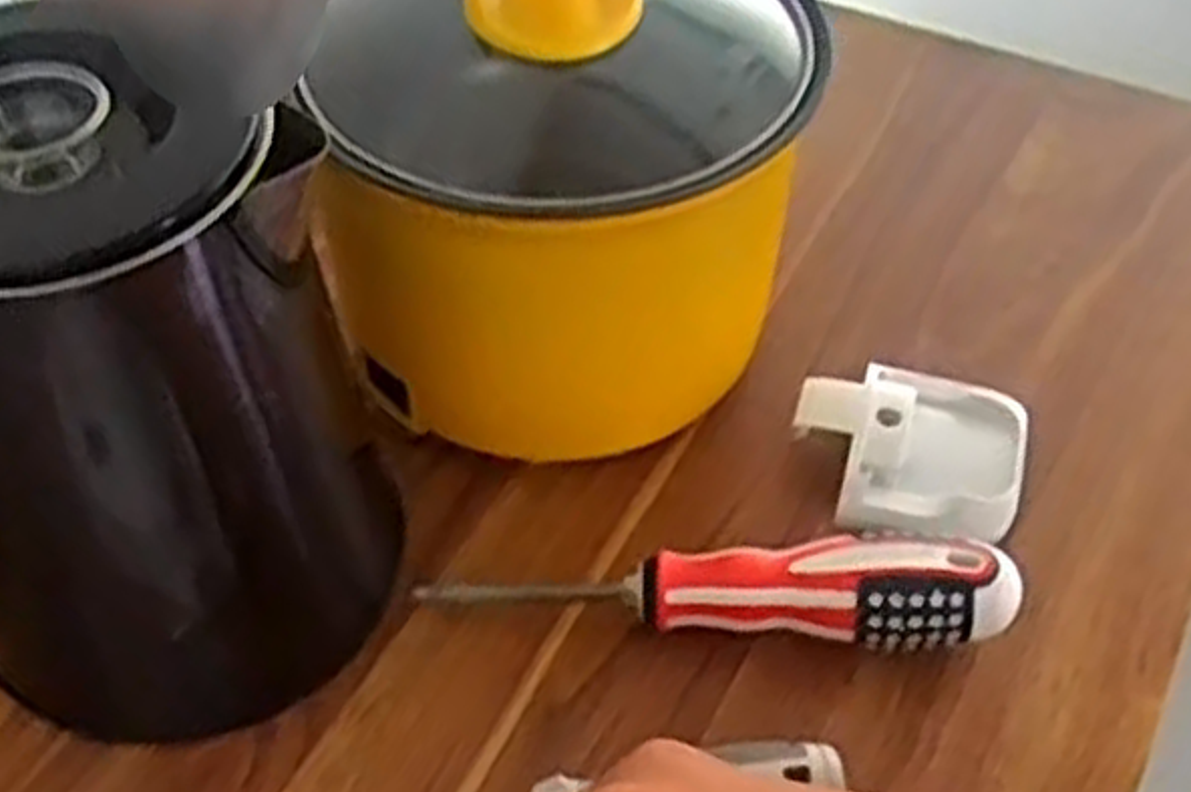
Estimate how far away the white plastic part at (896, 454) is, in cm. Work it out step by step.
Edge pixels: (791, 425), (1028, 425)
Physical size parallel to the image plane ≈ 8.4 cm
Size in the image = 1028 − 791 = 237 px
Focal length ≈ 1380 px
Distance from the camera = focal length × physical size ÷ size in the image = 1380 × 8.4 ÷ 237 = 48.9 cm
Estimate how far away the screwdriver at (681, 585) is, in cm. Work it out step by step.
Edge pixels: (429, 585), (1015, 620)
Physical size parallel to the image plane ≈ 18.9 cm
Size in the image = √((1015 − 429)² + (620 − 585)²) = 587 px
Distance from the camera = focal length × physical size ÷ size in the image = 1380 × 18.9 ÷ 587 = 44.4 cm
